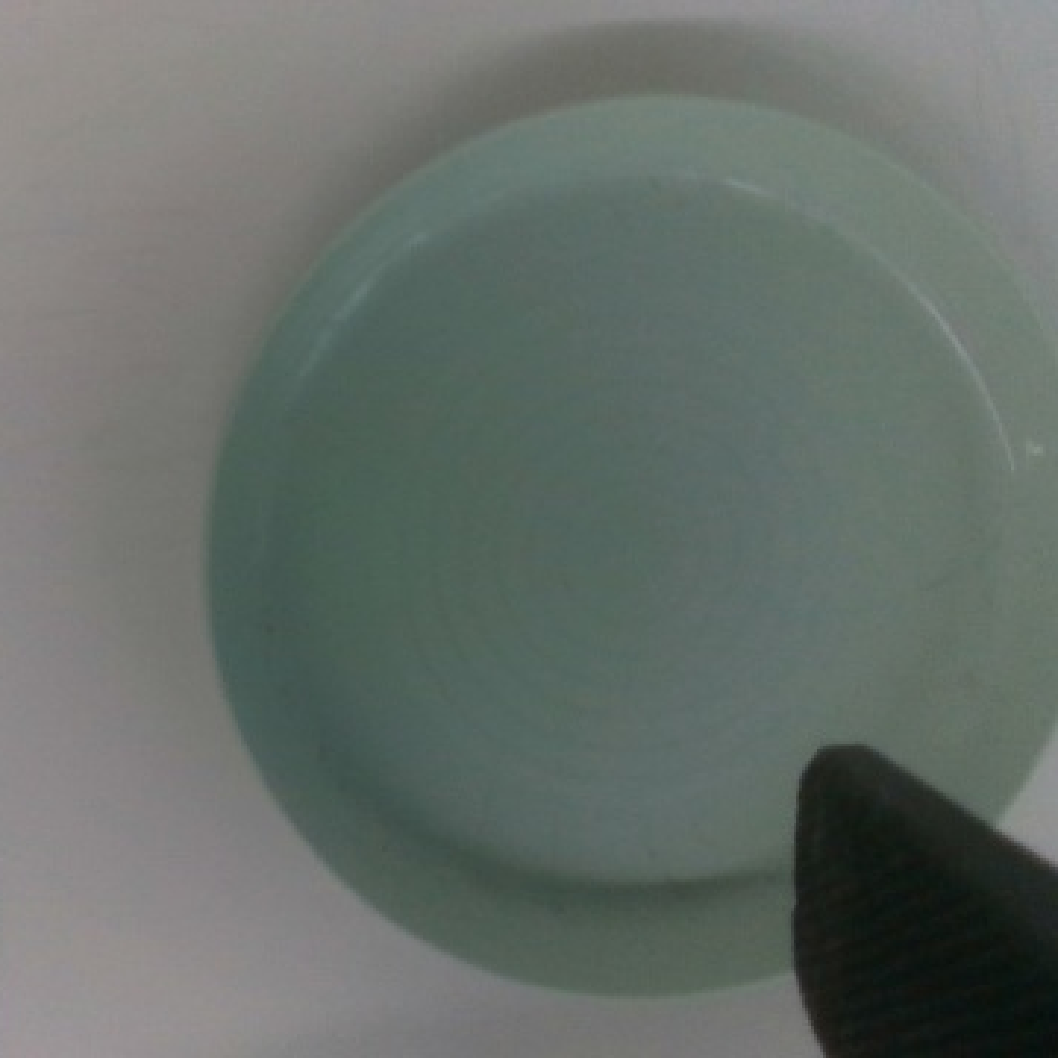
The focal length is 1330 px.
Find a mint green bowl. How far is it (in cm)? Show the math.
Pixel: (653, 509)
Opposite edges: (282, 800), (1008, 275)
Size in the image = sqrt((1008 - 282)^2 + (800 - 275)^2) = 896 px
Real size ≈ 19.4 cm
Distance = focal length * real size / size in the image = 1330 * 19.4 / 896 = 28.8 cm
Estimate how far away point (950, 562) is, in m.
0.293
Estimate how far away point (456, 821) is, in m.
0.291
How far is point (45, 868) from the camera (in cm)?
28.8
